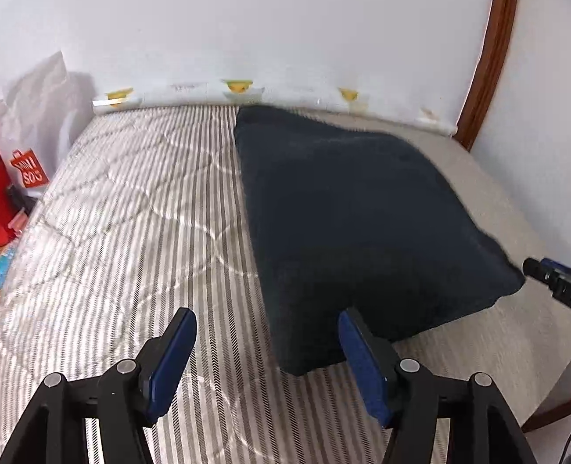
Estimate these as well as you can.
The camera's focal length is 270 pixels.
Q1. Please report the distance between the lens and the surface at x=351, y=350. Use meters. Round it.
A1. 0.09

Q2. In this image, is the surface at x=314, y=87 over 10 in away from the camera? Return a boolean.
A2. True

